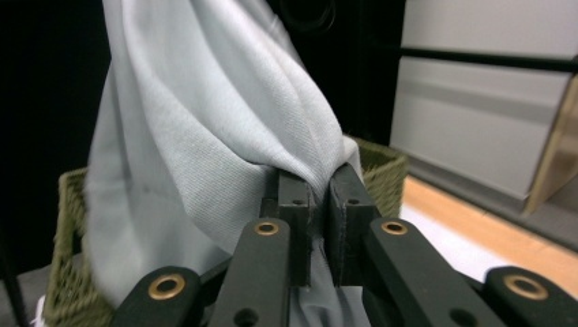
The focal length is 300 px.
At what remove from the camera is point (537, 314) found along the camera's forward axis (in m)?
0.049

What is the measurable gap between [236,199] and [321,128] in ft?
0.123

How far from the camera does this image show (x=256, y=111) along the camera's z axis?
0.105 meters

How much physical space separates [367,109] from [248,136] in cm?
156.3

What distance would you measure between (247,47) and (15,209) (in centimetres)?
113.5

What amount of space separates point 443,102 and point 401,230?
1575mm

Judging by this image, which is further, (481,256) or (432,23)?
(432,23)

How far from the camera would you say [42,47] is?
778 mm

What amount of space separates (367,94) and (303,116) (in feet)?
5.035

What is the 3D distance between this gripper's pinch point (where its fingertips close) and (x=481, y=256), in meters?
0.360

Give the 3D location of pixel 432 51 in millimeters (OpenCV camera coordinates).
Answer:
(549, -427, 1120)

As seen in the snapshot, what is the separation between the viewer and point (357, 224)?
79 mm

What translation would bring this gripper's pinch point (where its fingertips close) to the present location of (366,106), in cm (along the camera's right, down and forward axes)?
(39.7, -30.2, 143.9)

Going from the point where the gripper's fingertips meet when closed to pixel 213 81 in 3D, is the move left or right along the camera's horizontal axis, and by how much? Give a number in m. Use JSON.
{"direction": "left", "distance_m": 0.038}

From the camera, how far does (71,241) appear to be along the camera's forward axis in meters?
0.303

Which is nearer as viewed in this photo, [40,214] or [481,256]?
[481,256]

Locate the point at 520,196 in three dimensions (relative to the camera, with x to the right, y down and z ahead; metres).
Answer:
(1.021, 0.148, 1.295)

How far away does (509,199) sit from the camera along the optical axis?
1.332 m

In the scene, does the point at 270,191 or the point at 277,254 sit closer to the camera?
the point at 277,254

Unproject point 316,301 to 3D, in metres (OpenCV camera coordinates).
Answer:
(0.009, 0.043, 0.092)

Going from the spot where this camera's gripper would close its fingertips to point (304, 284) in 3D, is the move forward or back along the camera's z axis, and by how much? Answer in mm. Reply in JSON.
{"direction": "back", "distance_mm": 30}

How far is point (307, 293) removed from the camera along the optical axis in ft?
0.300

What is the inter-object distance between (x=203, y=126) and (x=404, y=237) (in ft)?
0.260

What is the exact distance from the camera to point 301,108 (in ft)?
0.310

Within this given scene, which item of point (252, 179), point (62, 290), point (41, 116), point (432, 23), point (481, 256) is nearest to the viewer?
point (252, 179)

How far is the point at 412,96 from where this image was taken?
61.23 inches

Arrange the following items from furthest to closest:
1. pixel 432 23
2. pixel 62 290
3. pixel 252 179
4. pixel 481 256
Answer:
pixel 432 23 > pixel 481 256 > pixel 62 290 > pixel 252 179
